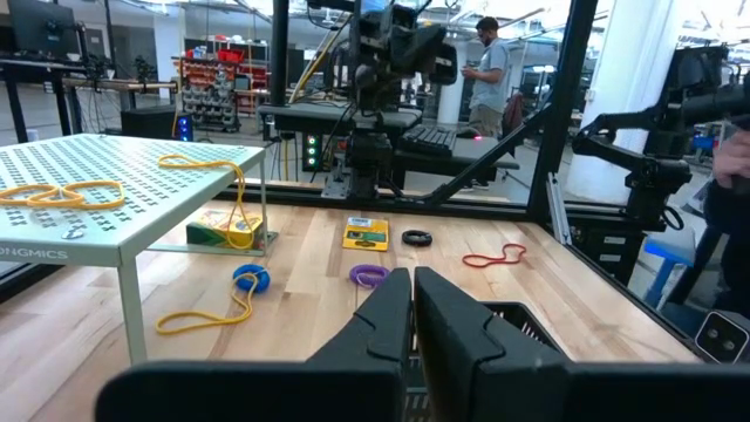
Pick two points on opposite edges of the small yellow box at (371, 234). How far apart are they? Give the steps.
Physical size ≈ 7.3 cm
Edges: (345, 231), (388, 236)
Size in the image = √((388 - 345)² + (236 - 231)²) = 43 px
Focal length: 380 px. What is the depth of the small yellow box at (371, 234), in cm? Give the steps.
Distance = focal length × physical size / size in the image = 380 × 7.3 / 43 = 64.5 cm
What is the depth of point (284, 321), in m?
0.403
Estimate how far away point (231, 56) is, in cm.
393.3
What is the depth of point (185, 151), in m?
0.431
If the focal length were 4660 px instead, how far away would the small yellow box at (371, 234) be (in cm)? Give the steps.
Distance = focal length × physical size / size in the image = 4660 × 7.3 / 43 = 791.1 cm
